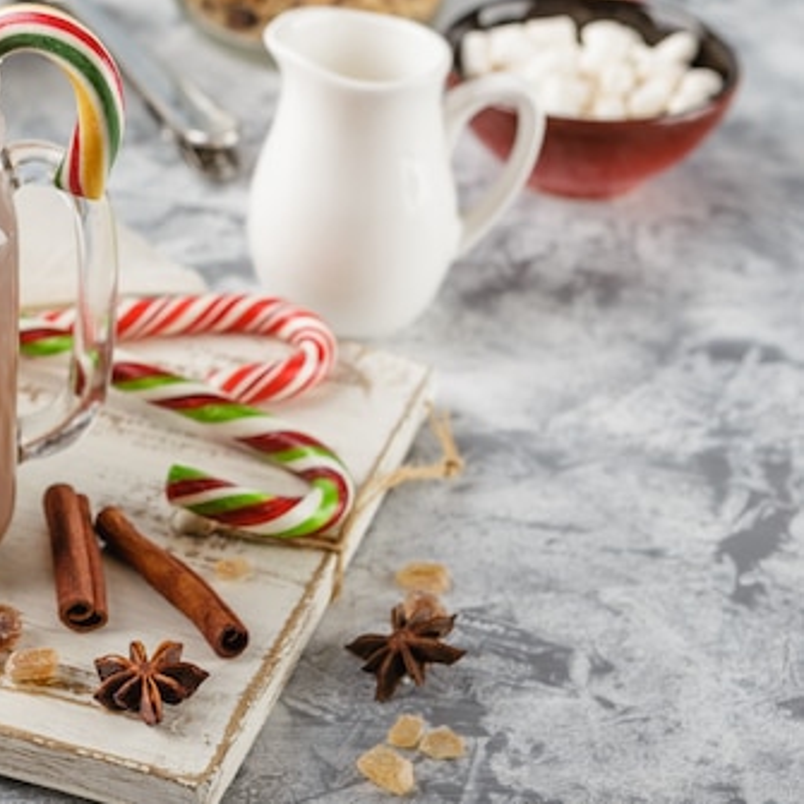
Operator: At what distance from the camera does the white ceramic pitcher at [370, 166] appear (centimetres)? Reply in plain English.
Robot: The range from the camera to the white ceramic pitcher at [370, 166] is 102.2 cm.
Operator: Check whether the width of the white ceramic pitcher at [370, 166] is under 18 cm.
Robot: Yep.
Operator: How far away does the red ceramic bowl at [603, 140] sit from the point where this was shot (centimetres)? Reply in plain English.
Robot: The red ceramic bowl at [603, 140] sits 110.8 cm from the camera.
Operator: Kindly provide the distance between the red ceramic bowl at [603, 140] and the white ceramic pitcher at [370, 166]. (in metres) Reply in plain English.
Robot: Taking depth into account, the red ceramic bowl at [603, 140] and the white ceramic pitcher at [370, 166] are 0.124 m apart.
